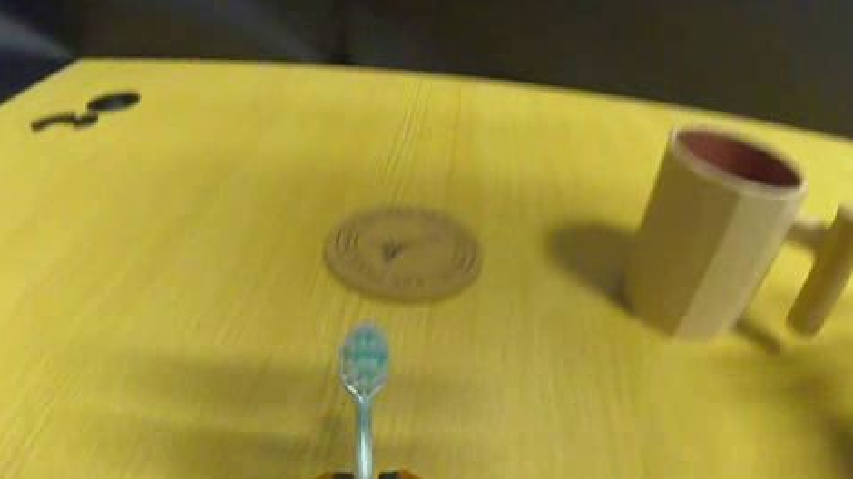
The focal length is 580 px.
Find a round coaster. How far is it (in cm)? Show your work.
Location: (401, 253)
Edges: (325, 254), (480, 254)
Span in the image = 480 - 325 = 155 px
Actual span ~ 9.0 cm
Distance from the camera = focal length * actual span / span in the image = 580 * 9.0 / 155 = 33.7 cm
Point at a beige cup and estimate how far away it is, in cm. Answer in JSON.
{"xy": [725, 220], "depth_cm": 23.0}
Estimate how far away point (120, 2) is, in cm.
53.9
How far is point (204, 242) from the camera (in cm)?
34.1
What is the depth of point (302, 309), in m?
0.294
